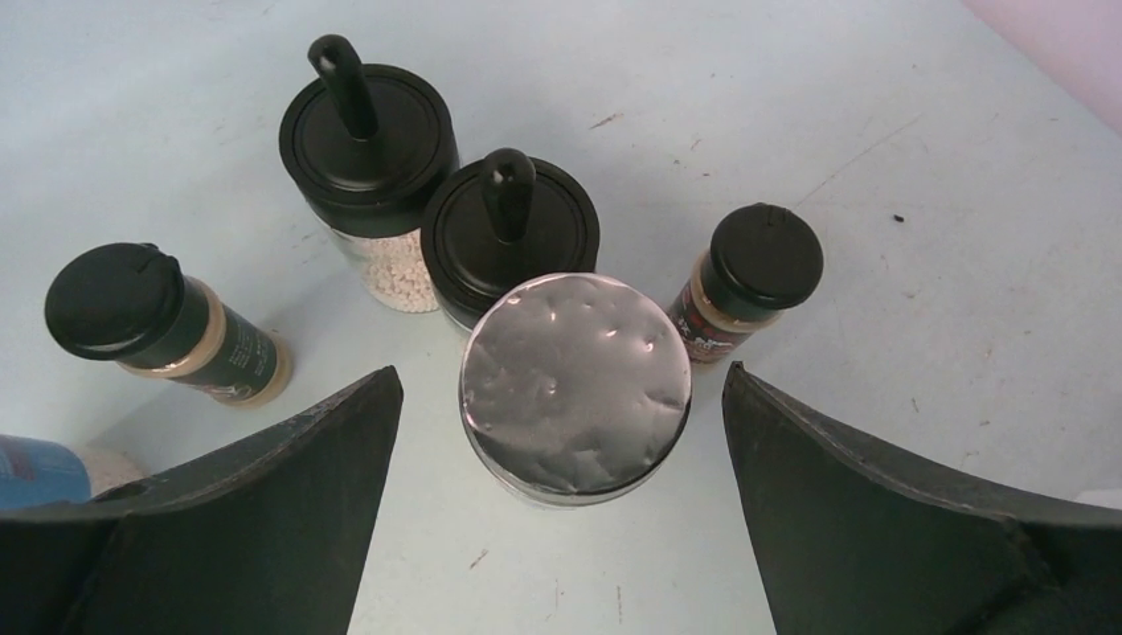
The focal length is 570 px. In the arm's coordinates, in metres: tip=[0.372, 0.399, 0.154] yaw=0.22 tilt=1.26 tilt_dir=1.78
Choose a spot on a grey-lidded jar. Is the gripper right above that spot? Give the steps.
Grey-lidded jar: at (576, 384)
Going straight down, the gripper lands at: (559, 382)
Offset right in the picture ≈ 0.003 m
Offset up in the picture ≈ -0.004 m
Picture right, in the arm's axes = (cos(yaw), sin(yaw)) = (cos(0.22), sin(0.22)) = (0.976, 0.218)
Picture up, in the arm's axes = (-sin(yaw), cos(yaw)) = (-0.218, 0.976)
Move = offset right × picture right + offset up × picture up = 0.003 × (0.976, 0.218) + (-0.004) × (-0.218, 0.976) = (0.004, -0.003) m
Target = tip + move = (0.372, 0.399) + (0.004, -0.003) = (0.376, 0.396) m
Distance to move = √(0.004² + (-0.003)²) = 0.005 m
Lined up (within 0.02 m)? 0.005 < 0.02, so yes
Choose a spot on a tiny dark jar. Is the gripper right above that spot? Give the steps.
Tiny dark jar: at (756, 265)
Going straight down, the gripper lands at: (559, 382)
Offset right in the picture ≈ 0.070 m
Offset up in the picture ≈ 0.051 m
Picture right, in the arm's axes = (cos(yaw), sin(yaw)) = (cos(0.22), sin(0.22)) = (0.976, 0.218)
Picture up, in the arm's axes = (-sin(yaw), cos(yaw)) = (-0.218, 0.976)
Move = offset right × picture right + offset up × picture up = 0.070 × (0.976, 0.218) + 0.051 × (-0.218, 0.976) = (0.057, 0.065) m
Target = tip + move = (0.372, 0.399) + (0.057, 0.065) = (0.429, 0.464) m
Distance to move = √(0.057² + 0.065²) = 0.086 m
Lined up (within 0.02 m)? 0.086 ≥ 0.02, so no
